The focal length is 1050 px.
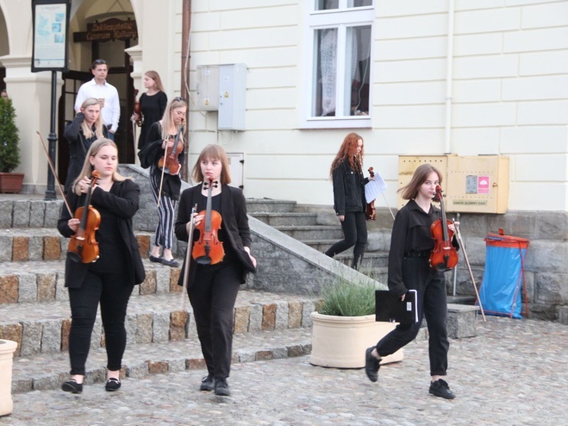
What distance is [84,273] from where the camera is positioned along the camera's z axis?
6835 mm

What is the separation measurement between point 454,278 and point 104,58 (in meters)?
9.35

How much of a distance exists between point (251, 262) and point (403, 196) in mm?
1271

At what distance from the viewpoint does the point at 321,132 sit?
14.1 meters

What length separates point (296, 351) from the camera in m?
9.03

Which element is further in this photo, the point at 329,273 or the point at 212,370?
the point at 329,273

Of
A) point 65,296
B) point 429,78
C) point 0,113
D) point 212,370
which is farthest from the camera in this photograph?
point 0,113

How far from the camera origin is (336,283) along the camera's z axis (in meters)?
10.1

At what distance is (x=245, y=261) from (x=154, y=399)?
3.60 ft

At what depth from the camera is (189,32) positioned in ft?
49.7

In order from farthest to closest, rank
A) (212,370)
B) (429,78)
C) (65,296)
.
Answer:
1. (429,78)
2. (65,296)
3. (212,370)

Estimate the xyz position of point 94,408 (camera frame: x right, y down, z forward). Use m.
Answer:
(-1.20, 1.23, 6.62)

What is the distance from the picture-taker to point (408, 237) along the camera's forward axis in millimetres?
7533

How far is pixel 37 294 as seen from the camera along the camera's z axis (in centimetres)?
905

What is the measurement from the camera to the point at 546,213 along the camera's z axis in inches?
481

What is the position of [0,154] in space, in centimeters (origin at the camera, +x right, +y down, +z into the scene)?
(-434, -89, 1605)

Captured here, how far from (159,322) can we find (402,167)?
5.29 meters

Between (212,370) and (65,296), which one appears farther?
(65,296)

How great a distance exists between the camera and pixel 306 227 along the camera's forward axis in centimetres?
1336

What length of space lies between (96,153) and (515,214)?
6.69 meters

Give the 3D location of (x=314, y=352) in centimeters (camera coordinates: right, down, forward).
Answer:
(25, 114, 861)

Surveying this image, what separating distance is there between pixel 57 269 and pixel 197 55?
6.33 metres

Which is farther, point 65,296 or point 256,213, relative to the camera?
point 256,213
